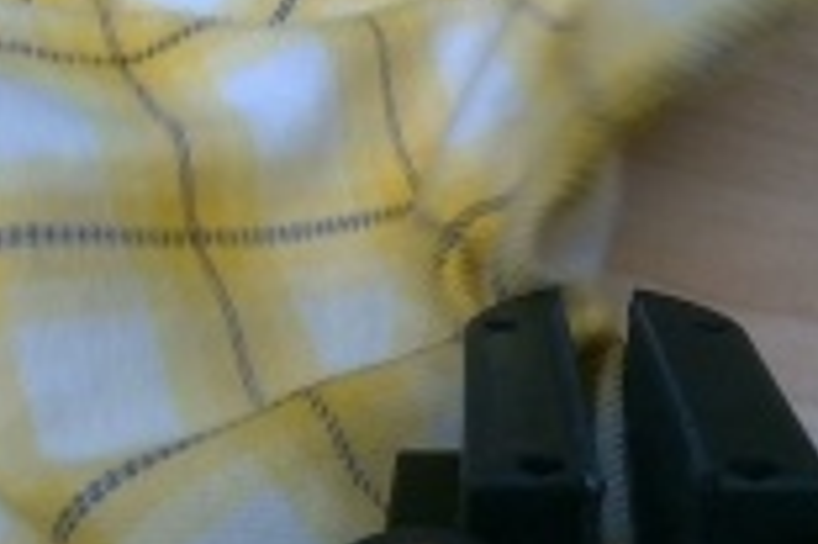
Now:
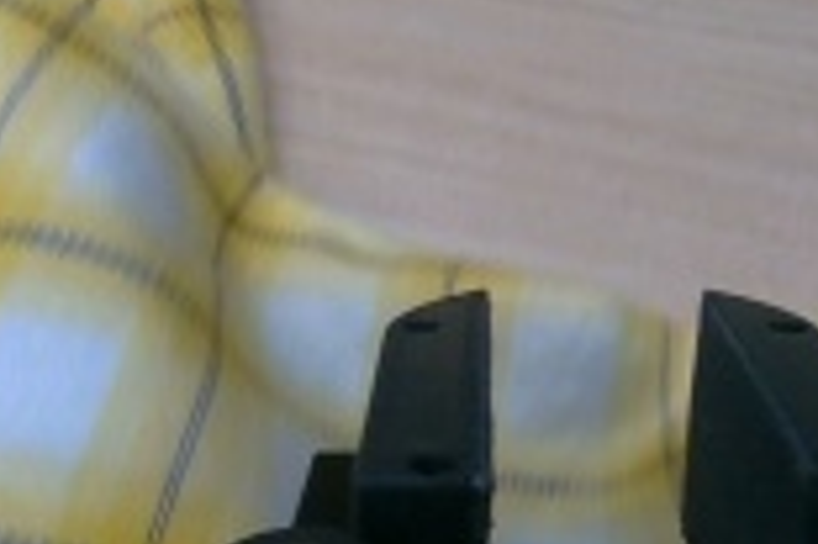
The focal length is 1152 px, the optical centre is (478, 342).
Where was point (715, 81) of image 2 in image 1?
out of view
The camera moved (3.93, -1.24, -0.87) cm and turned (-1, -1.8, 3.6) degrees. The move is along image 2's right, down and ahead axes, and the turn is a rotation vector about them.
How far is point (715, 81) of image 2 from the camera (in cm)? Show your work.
Match in image 1: out of view, so can't triangulate
Depth ≈ 17.5 cm
